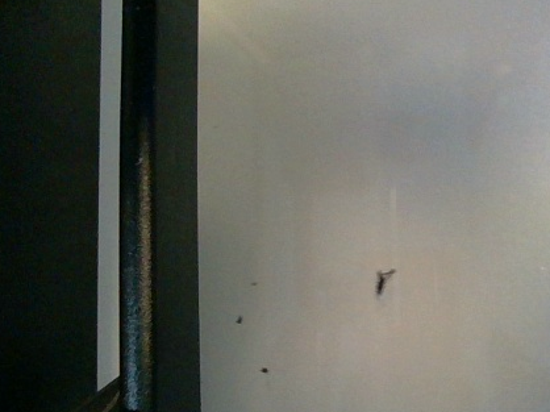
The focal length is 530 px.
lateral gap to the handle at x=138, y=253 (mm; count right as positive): -42
